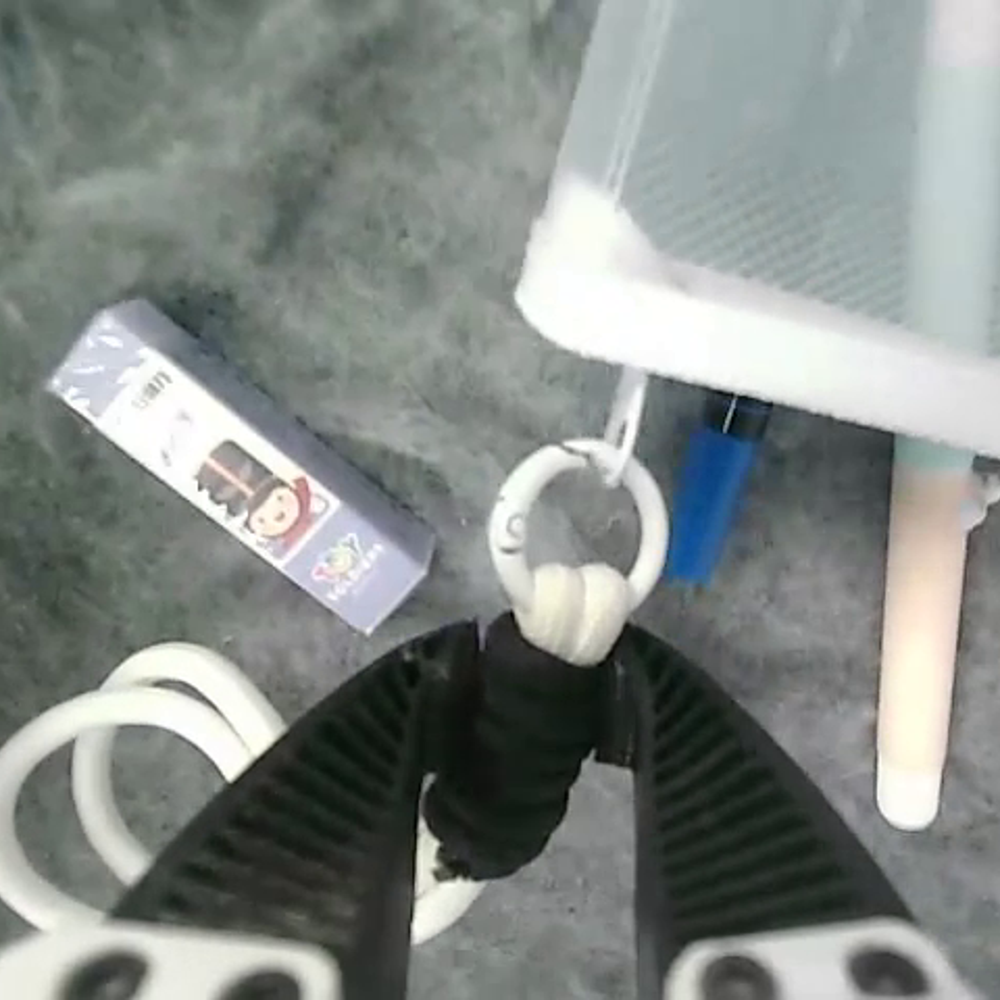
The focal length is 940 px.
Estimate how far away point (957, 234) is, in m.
0.139
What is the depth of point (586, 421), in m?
0.153
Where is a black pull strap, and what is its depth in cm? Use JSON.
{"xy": [513, 761], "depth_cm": 12.6}
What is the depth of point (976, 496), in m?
0.155
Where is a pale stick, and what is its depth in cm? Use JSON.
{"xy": [921, 667], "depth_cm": 16.3}
